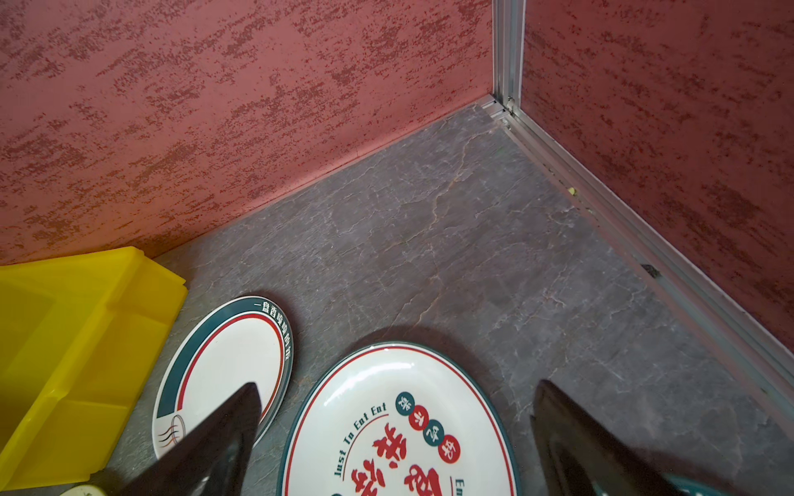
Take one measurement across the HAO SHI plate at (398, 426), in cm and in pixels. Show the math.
Physical size ≈ 18.5 cm
Opposite edges: (296, 418), (498, 418)
Size in the image = 498 − 296 = 202 px
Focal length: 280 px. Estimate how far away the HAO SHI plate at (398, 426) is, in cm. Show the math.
Depth = focal length × physical size / size in the image = 280 × 18.5 / 202 = 25.6 cm
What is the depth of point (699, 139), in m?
0.245
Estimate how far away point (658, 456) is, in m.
0.199
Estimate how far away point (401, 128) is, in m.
0.498
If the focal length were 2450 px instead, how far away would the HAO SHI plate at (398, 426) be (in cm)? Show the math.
Depth = focal length × physical size / size in the image = 2450 × 18.5 / 202 = 224.4 cm
